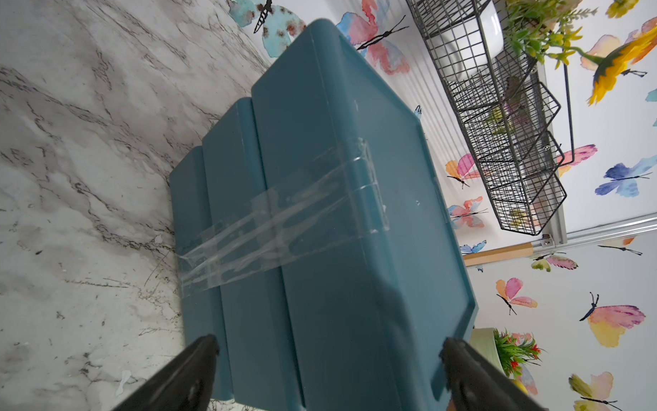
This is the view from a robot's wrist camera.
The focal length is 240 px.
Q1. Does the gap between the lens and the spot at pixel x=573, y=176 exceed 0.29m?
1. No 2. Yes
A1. 2

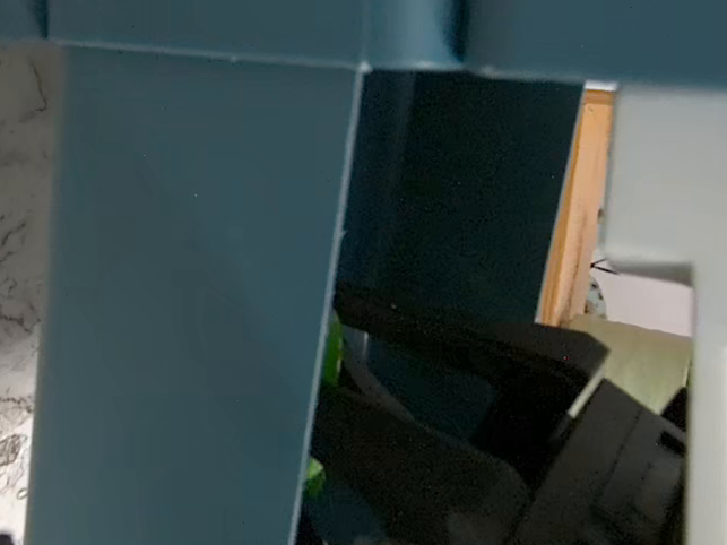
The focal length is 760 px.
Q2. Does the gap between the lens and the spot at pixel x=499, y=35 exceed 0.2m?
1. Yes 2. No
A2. 2

